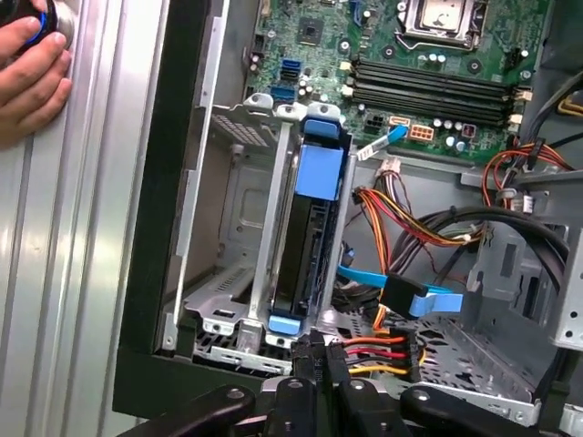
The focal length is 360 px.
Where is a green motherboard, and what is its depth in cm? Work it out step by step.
Position in the image: (442, 66)
Edges: (248, 81), (529, 81)
Span in the image = 529 - 248 = 281 px
True span ≈ 24.8 cm
Depth = focal length · true span / span in the image = 360 · 24.8 / 281 = 31.8 cm
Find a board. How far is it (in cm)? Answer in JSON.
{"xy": [515, 22], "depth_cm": 31.0}
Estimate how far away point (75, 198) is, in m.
0.37
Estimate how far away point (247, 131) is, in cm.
26.4
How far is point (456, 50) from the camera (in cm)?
31.3
